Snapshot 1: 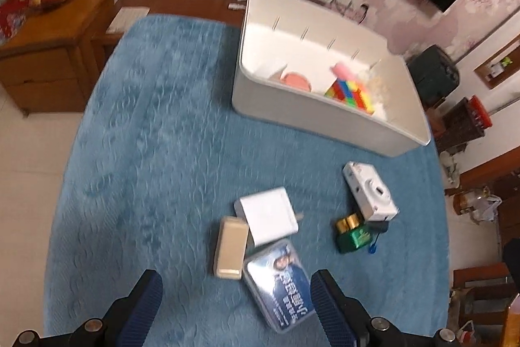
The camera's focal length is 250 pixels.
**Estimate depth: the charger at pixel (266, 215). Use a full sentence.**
Looking through the camera, the charger at pixel (266, 215) is about 26.2 cm away.

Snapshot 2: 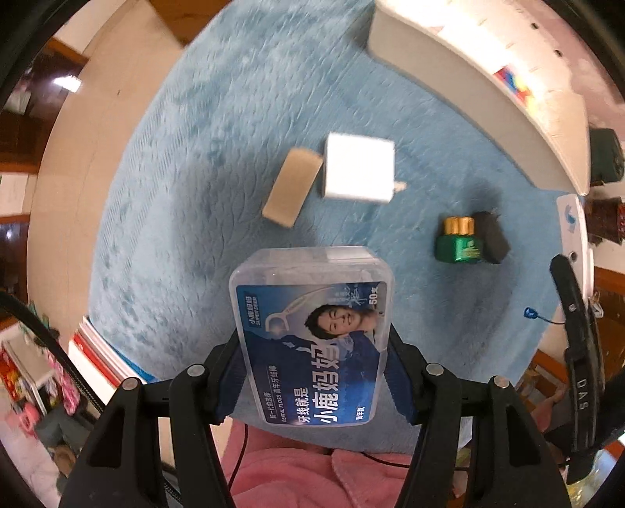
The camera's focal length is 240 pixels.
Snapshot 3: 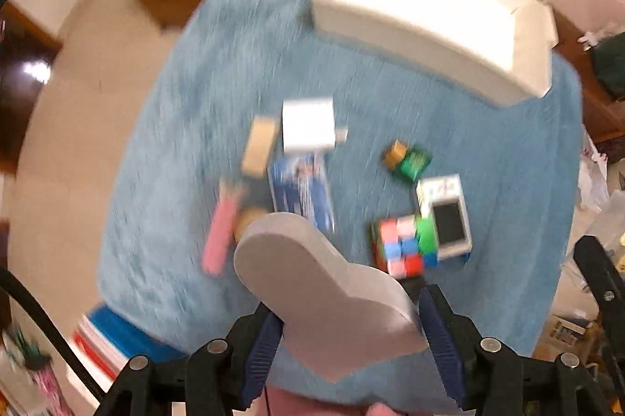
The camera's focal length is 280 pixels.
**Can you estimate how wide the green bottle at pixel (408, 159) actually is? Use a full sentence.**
In reality, the green bottle at pixel (408, 159) is 4.7 cm wide.

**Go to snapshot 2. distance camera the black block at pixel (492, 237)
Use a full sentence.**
The camera is separated from the black block at pixel (492, 237) by 19.5 cm.

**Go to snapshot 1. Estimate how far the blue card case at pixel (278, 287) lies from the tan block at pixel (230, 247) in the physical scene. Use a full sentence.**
The 3D distance between the tan block at pixel (230, 247) and the blue card case at pixel (278, 287) comes to 6.4 cm.

